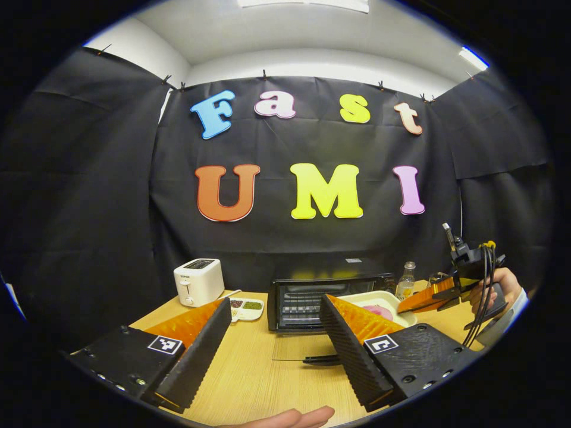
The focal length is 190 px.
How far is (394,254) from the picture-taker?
78.8 cm

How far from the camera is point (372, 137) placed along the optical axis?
2.774 feet

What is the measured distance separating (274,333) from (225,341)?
0.14m

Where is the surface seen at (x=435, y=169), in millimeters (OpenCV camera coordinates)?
(808, -277, 761)

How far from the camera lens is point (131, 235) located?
608 mm

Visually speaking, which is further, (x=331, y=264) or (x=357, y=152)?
(x=357, y=152)

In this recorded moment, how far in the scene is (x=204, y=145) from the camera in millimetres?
804

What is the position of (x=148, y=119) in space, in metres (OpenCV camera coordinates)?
(-0.657, -0.532, 0.630)

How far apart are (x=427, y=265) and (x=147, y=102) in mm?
1706

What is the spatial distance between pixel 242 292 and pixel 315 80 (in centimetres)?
133.5

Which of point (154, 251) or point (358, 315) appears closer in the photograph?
point (358, 315)

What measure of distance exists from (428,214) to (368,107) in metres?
0.74

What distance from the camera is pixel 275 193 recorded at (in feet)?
2.71

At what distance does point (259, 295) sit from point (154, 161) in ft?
2.82

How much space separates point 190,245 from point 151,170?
46.3 centimetres

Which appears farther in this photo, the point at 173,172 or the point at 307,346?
the point at 173,172

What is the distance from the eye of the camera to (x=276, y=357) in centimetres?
31.3

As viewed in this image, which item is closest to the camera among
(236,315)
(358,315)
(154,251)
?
(358,315)

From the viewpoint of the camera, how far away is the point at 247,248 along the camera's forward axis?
790 millimetres

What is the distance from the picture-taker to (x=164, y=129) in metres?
0.76

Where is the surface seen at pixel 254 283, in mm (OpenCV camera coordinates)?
(-133, 347, 779)

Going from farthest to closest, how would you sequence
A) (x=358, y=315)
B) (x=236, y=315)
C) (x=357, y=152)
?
1. (x=357, y=152)
2. (x=236, y=315)
3. (x=358, y=315)

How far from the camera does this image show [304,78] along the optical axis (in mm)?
856
